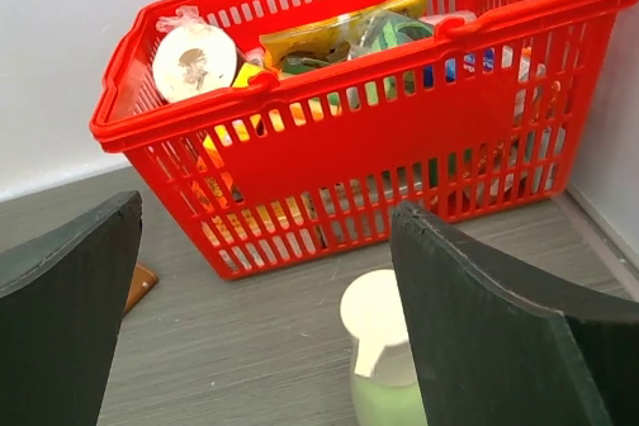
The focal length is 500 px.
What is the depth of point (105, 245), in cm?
12.0
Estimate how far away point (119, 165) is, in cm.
81.6
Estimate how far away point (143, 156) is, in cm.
40.7
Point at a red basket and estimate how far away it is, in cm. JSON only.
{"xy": [290, 187], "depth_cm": 44.7}
